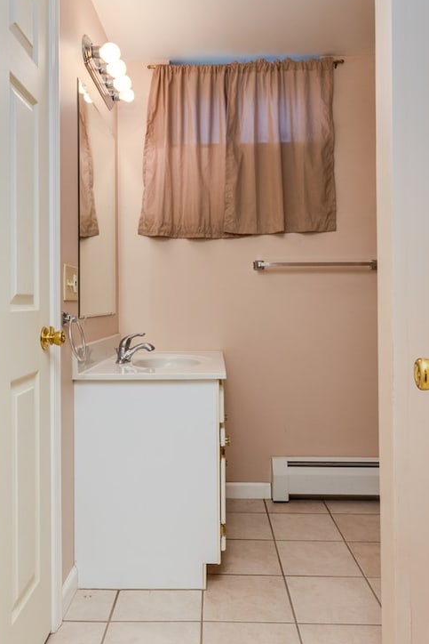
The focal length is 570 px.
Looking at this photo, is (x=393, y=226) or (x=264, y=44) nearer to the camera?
(x=393, y=226)

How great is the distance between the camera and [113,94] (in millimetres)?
2626

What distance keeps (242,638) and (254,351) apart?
154cm

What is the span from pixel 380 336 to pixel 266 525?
1550 millimetres

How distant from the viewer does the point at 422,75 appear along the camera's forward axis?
4.28 ft

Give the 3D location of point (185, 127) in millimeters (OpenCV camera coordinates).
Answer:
(-156, -1032, 2948)

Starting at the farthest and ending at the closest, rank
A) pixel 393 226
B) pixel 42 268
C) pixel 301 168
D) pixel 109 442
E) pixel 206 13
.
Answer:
pixel 301 168, pixel 206 13, pixel 109 442, pixel 42 268, pixel 393 226

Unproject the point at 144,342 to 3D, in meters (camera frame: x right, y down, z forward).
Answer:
(-0.38, 0.11, 3.05)

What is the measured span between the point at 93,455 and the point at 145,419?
0.23 metres

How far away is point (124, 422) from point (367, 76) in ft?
7.28

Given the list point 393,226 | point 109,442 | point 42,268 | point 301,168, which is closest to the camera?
point 393,226

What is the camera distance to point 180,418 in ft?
6.80

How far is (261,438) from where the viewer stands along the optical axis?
3095 mm

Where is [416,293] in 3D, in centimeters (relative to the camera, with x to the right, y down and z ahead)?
(47, -7, 133)

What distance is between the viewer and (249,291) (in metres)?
3.06

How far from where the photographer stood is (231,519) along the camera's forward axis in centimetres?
277

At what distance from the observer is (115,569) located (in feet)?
6.82

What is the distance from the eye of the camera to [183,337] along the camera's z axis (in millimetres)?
3048

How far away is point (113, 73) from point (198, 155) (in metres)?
0.68

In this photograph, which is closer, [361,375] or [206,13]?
[206,13]

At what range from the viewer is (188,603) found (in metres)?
1.99

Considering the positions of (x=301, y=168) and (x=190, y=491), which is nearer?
(x=190, y=491)

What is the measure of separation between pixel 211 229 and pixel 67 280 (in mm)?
1209
